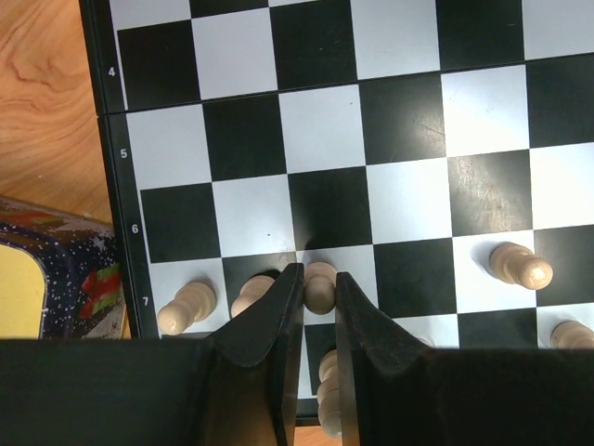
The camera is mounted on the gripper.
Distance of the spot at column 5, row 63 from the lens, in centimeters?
Maybe 19.2 cm.
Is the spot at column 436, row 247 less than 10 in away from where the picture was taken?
yes
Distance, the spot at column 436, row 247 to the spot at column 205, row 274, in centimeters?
Close to 9.7 cm.
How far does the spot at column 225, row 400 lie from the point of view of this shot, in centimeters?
4.7 cm.
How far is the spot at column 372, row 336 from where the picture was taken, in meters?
Depth: 0.082 m.
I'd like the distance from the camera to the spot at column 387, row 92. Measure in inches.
It's roughly 6.1 in from the lens.
